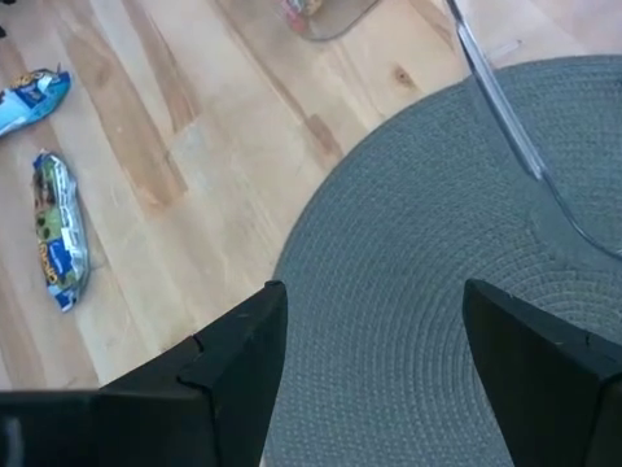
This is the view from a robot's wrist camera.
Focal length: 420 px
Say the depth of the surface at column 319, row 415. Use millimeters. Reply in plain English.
From the lens, the surface at column 319, row 415 is about 258 mm away.
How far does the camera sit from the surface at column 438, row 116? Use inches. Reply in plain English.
The depth of the surface at column 438, row 116 is 10 in.
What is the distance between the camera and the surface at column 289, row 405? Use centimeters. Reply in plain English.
The camera is separated from the surface at column 289, row 405 by 27 cm.
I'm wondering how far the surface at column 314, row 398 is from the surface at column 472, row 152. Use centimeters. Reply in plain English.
Going straight from the surface at column 472, row 152 to the surface at column 314, row 398 covers 18 cm.
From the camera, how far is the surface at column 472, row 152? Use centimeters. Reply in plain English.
Looking through the camera, the surface at column 472, row 152 is about 25 cm away.
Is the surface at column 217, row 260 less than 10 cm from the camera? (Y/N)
N
